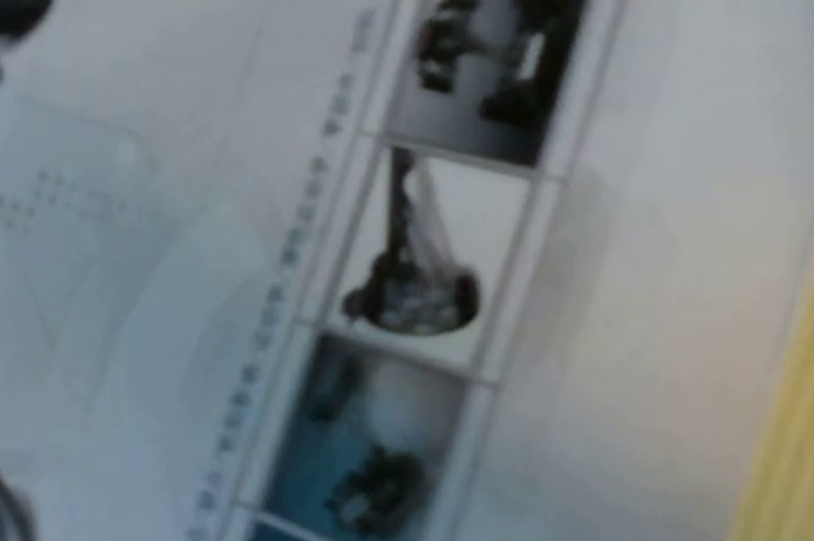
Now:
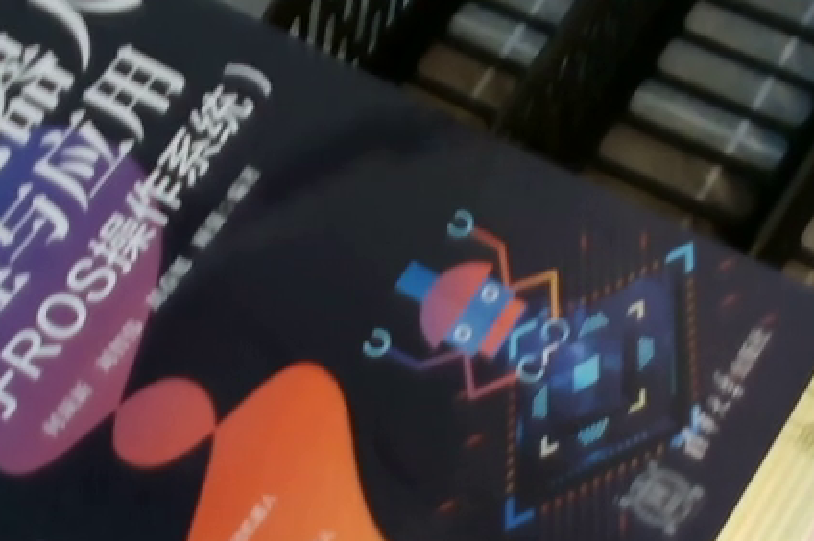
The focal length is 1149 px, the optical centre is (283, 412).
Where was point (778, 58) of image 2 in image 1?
out of view
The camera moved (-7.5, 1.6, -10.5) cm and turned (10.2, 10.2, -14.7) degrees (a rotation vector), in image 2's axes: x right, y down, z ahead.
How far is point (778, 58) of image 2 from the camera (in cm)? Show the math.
Match in image 1: out of view, so can't triangulate
Estimated depth ≈ 48.2 cm
